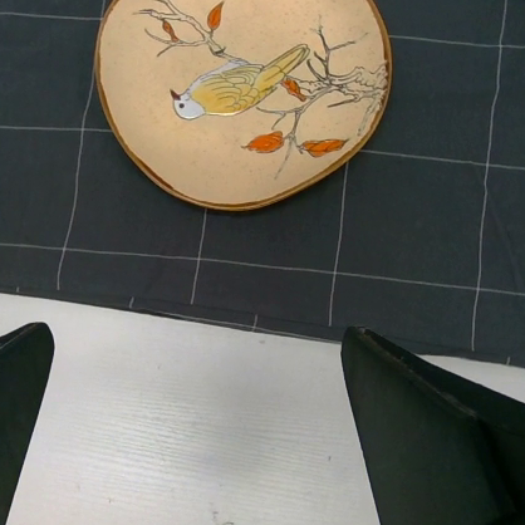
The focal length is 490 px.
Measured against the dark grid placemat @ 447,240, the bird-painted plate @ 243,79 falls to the left in the image.
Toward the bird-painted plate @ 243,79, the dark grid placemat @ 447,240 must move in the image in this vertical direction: up.
